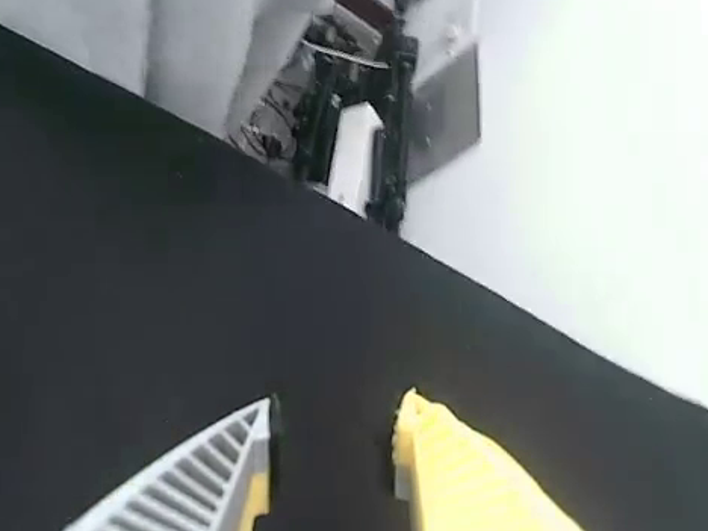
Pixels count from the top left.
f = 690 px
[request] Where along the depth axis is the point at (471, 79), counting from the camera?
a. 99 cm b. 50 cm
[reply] a.
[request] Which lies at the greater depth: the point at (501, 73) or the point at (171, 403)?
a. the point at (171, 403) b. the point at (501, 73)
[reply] b.
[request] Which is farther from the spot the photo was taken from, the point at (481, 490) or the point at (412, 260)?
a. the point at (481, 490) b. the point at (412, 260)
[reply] b.
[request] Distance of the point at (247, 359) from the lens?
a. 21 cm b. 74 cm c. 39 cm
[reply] c.
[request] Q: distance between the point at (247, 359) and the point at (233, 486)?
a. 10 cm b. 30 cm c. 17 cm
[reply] b.
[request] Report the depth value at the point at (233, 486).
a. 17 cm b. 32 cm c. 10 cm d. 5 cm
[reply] c.
